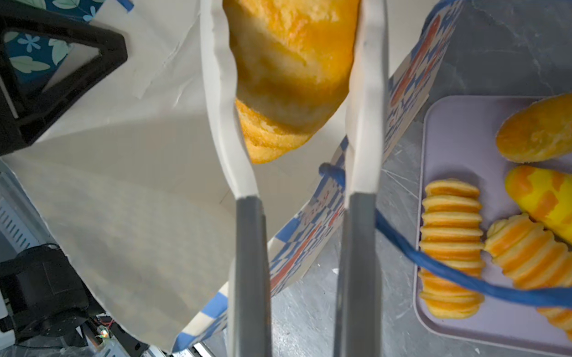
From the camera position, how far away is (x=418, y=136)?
1.293ft

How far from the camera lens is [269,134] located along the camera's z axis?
0.125 m

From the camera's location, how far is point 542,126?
31.3 cm

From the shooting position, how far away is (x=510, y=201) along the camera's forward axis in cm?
35.5

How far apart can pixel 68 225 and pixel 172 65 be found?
0.392ft

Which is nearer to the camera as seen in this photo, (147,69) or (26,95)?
(26,95)

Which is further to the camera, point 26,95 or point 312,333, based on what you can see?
point 312,333

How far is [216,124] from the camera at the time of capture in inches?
3.54

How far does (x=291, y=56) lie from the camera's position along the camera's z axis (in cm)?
10.1

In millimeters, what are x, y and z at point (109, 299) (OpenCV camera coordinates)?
(-92, 60, 162)

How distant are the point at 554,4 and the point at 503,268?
31.9 cm

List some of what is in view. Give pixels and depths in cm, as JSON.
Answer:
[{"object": "rolls", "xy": [451, 247], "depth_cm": 32.4}]

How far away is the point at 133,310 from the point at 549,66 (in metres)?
0.493

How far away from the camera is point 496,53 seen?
38.8cm

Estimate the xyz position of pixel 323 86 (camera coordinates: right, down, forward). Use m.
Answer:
(0.013, -0.029, 0.106)

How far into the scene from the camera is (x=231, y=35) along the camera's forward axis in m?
0.105

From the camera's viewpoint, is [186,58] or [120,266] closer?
[120,266]
